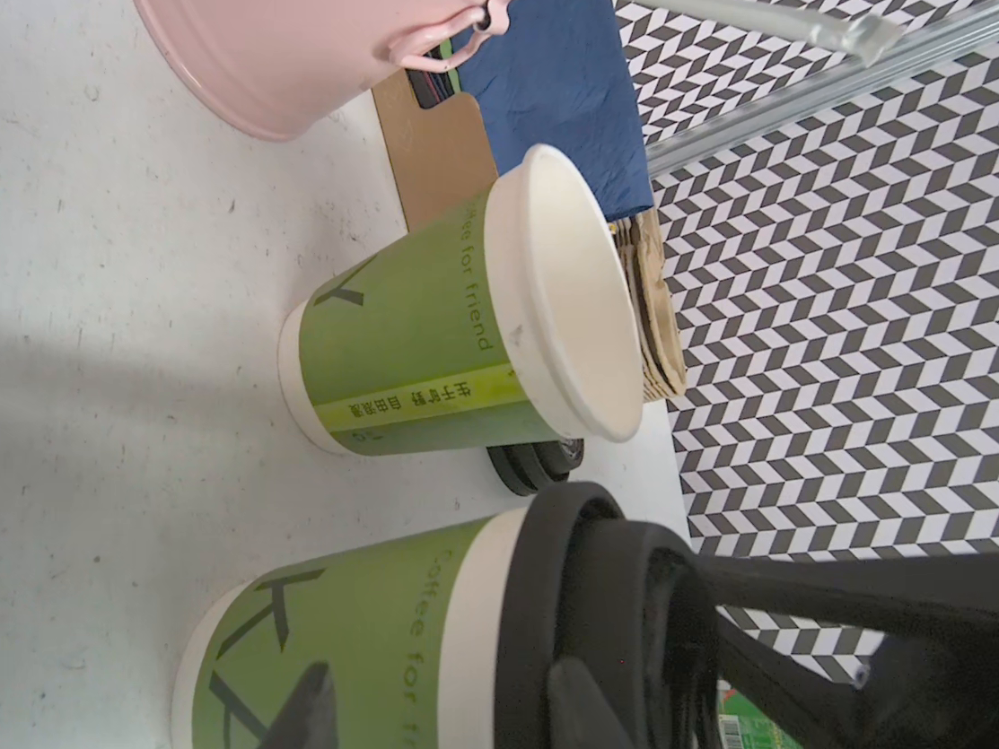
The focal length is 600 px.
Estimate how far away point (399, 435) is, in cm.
21.6
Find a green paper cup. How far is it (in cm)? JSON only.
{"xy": [464, 341], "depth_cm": 18.5}
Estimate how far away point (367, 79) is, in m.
0.225
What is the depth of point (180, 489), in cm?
17.9
